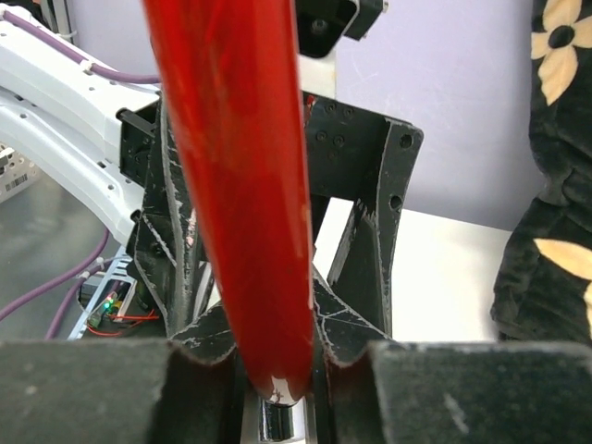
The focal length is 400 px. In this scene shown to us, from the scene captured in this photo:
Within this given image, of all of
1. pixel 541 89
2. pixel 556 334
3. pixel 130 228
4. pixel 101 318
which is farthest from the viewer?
pixel 541 89

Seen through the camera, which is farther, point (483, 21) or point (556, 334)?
point (483, 21)

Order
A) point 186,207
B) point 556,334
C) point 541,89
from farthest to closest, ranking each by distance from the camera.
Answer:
point 541,89 → point 556,334 → point 186,207

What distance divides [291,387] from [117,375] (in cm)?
5.7

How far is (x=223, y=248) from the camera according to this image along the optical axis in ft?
0.19

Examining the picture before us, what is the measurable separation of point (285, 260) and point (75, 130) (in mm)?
382

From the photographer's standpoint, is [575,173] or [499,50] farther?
[499,50]

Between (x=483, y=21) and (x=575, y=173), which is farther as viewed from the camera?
(x=483, y=21)

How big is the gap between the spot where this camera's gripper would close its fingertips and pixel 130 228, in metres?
0.27

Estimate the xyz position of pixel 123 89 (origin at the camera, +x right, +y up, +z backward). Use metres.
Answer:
(-0.143, 0.110, -0.327)

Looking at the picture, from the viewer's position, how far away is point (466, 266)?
639 millimetres

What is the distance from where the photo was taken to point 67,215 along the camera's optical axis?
0.56 metres

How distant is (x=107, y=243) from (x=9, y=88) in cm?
24.0

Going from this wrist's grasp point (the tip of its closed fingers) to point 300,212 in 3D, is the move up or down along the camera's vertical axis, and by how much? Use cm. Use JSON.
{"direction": "up", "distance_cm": 1.9}

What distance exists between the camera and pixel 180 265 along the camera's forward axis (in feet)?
0.52

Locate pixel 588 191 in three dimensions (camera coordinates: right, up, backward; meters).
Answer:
(0.358, 0.038, -0.494)

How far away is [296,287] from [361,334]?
0.92 inches

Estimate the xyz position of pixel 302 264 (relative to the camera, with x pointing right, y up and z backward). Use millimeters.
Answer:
(1, -7, -65)

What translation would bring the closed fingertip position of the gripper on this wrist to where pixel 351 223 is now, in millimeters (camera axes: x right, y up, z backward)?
(36, 17, -70)

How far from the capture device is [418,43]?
0.57 metres

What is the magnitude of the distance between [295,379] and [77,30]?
0.69m

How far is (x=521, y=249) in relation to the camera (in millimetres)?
527

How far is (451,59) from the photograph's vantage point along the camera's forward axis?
58.5 centimetres

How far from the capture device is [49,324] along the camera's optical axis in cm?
43.6

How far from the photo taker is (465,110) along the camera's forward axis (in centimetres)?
63.2

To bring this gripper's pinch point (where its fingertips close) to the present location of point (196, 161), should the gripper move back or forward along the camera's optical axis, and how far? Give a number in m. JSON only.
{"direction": "back", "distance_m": 0.098}

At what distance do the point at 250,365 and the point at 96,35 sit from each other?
0.68 meters
